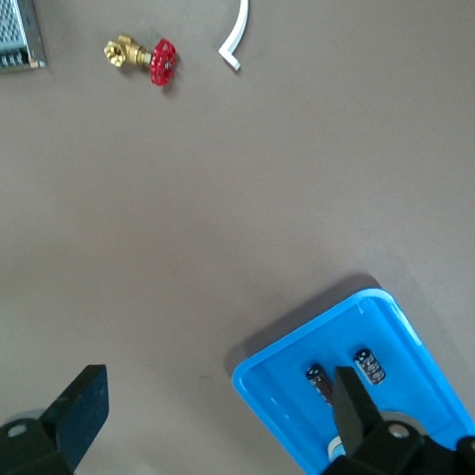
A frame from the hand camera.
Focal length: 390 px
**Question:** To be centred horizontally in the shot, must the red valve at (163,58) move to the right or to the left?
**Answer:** right

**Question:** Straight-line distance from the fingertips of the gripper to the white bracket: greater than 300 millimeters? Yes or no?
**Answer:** Yes

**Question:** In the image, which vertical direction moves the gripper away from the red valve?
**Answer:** down

